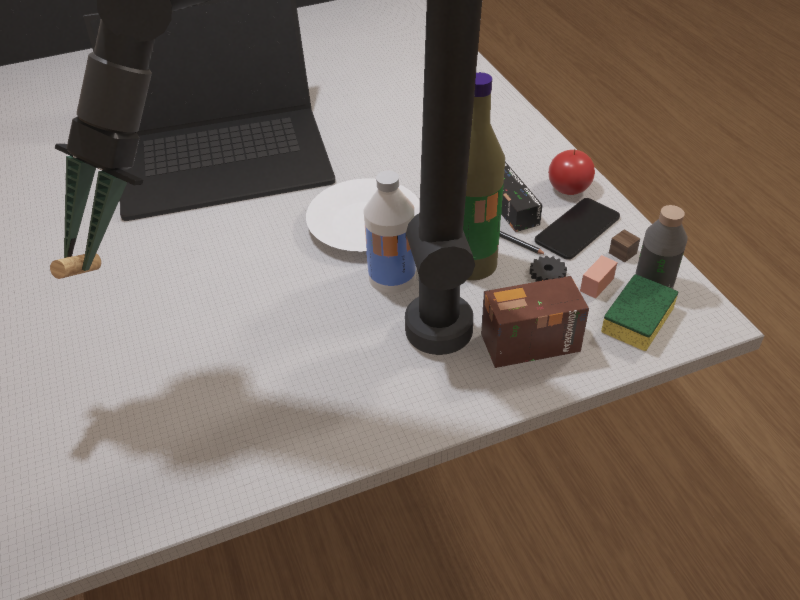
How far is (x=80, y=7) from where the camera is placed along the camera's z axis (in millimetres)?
1639

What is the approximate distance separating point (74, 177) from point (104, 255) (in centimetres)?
37.7

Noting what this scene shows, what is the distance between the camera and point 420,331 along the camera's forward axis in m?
1.034

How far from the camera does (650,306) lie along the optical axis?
3.471ft

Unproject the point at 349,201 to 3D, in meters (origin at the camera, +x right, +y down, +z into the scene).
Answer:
(-0.081, -0.159, 1.283)

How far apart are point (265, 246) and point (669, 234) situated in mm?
586

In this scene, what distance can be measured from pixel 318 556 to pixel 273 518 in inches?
26.84

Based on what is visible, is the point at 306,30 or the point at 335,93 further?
the point at 306,30

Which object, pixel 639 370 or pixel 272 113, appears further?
pixel 272 113

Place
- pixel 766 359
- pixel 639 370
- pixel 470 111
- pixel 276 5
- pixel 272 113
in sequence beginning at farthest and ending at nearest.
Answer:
pixel 766 359
pixel 272 113
pixel 276 5
pixel 639 370
pixel 470 111

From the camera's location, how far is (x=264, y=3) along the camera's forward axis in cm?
136.6

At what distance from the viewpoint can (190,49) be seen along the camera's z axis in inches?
54.12

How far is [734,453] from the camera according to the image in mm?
1680

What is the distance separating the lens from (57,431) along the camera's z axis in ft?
3.213

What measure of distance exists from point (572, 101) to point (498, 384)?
1915 millimetres

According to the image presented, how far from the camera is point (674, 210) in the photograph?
3.428ft

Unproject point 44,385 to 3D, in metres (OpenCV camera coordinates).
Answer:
(-0.461, 0.111, 1.033)

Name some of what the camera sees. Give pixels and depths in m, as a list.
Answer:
- cylinder [72,266]: 0.871 m
- laptop [224,111]: 1.443 m
